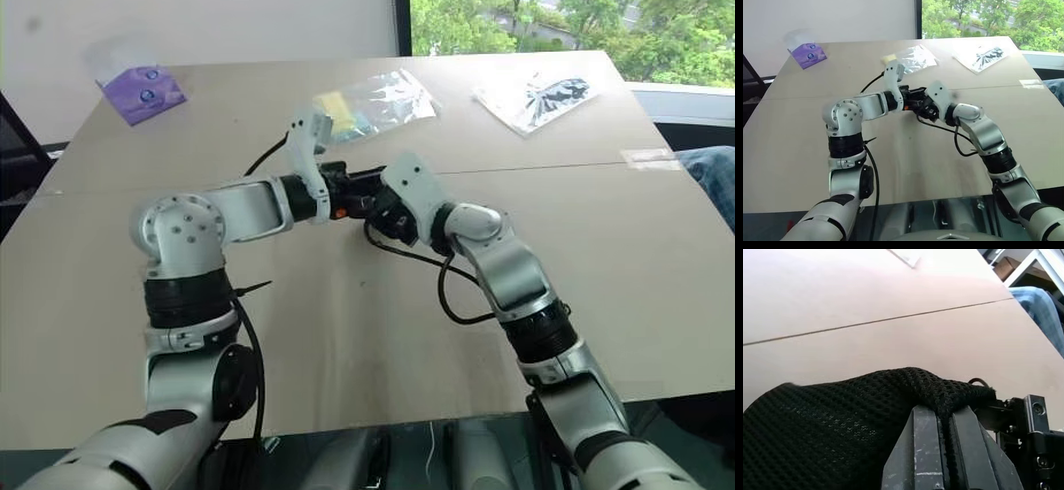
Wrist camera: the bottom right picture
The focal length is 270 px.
- Range to the black drawstring pouch @ (829,448)? Measure in inches. Roughly is fine.
- 3 inches
- Please verify whether the lens is less than 6 inches from the spot at (832,291).
(1) Yes (2) No
- (2)
- Check whether the distance from the camera to the spot at (842,419) exceeds 8 inches.
(1) Yes (2) No
- (2)
- What's the range from the camera to the spot at (814,479)?
(1) 3 inches (2) 12 inches (3) 6 inches (4) 22 inches
- (1)
- Which of the spot at (1024,417) or the spot at (953,457) is the shorter distance from the camera?
(1) the spot at (953,457) (2) the spot at (1024,417)
- (1)
- If you measured straight from the black drawstring pouch @ (829,448) to the spot at (1044,431) with a ruler, what would you get?
(1) 3 inches (2) 7 inches
- (1)
- Could you estimate how far the spot at (1044,431) is from the camera?
(1) 4 inches (2) 17 inches (3) 33 inches (4) 8 inches
- (1)
- Taking 1 inch as the threshold, is the spot at (1006,470) beyond it from the camera?
(1) No (2) Yes
- (2)
